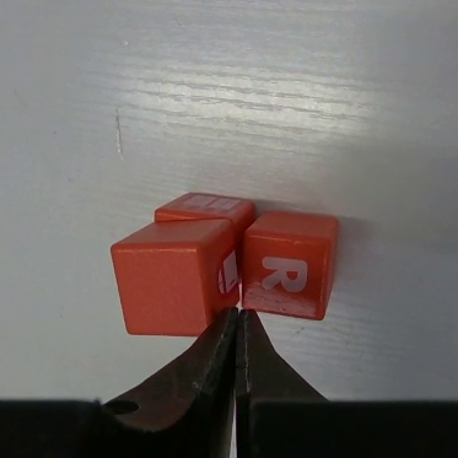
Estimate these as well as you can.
Can you estimate how wide the red-orange cube at <176, 268> actually is, in cm? Leave out the unit.
3.7
From the camera's point of view, is the red block at <192, 206> or the red-orange cube at <176, 268> farther away?
red block
